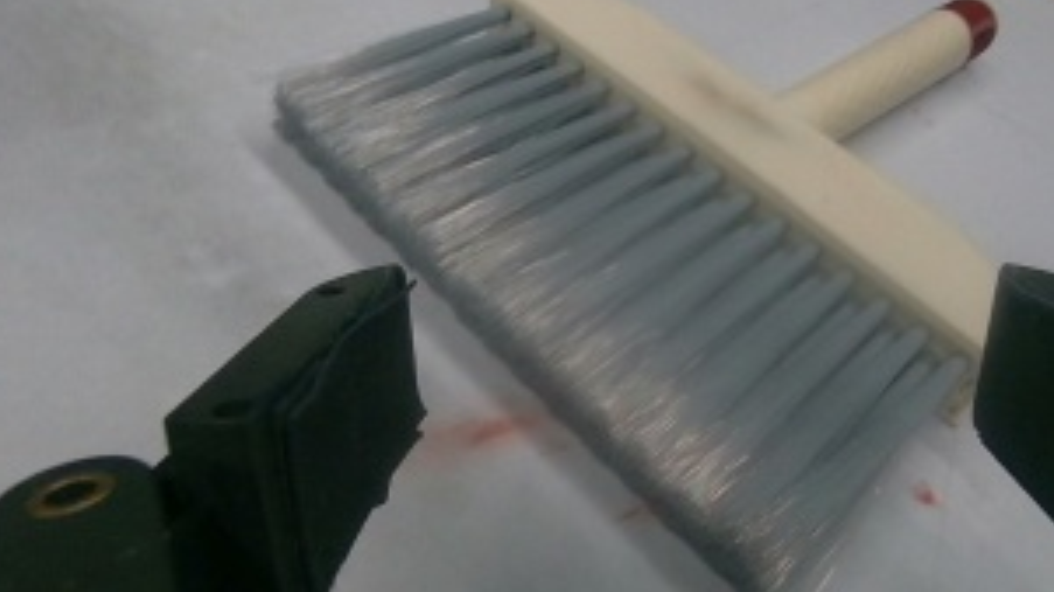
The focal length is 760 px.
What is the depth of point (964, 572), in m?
0.14
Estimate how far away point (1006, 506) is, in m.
0.16
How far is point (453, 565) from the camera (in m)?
0.12
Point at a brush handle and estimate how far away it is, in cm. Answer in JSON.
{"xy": [891, 68], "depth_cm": 23.7}
